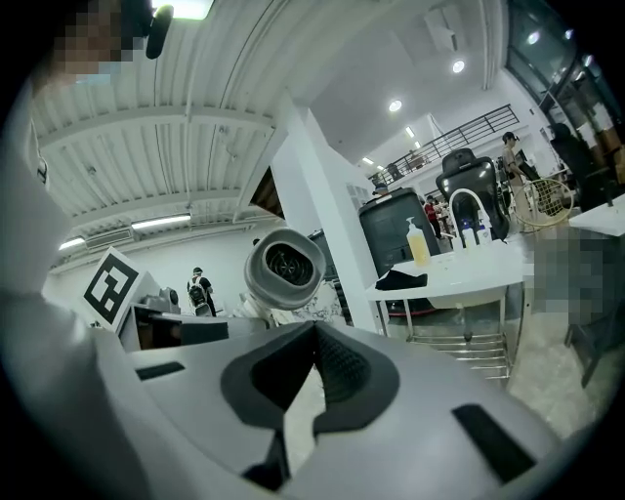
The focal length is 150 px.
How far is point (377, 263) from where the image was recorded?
1.222m

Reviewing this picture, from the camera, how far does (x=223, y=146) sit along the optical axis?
66.33 inches

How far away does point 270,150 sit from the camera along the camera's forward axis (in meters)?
1.855

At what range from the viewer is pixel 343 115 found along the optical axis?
3.336 metres

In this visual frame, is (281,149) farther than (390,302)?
Yes

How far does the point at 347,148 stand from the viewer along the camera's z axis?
4974 millimetres

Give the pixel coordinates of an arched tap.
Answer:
(452, 205)

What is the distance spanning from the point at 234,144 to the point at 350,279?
7.801 feet

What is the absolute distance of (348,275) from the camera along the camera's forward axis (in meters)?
1.118

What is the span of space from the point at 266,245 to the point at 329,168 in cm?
125.5

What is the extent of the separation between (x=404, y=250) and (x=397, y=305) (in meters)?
0.470

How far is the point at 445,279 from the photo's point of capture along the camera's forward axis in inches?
19.31

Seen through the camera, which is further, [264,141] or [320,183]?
[264,141]

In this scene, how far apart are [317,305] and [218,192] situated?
296.3cm

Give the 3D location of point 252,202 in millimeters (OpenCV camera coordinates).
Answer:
(-1537, -1175, 3376)

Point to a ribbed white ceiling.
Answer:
[176, 128]

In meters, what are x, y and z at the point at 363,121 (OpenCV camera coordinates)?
(1.601, -4.233, 3.803)

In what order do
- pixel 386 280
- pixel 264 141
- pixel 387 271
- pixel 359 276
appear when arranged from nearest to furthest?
pixel 386 280
pixel 359 276
pixel 387 271
pixel 264 141

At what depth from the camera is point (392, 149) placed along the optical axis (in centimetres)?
483.7
